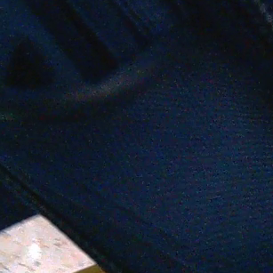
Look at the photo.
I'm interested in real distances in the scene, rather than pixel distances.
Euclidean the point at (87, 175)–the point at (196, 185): 2.5 cm
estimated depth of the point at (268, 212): 8.3 cm
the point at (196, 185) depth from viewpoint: 8.1 cm
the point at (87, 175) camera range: 7.9 cm
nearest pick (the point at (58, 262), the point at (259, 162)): The point at (259, 162)
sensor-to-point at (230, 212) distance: 8.0 cm
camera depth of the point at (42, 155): 8.0 cm
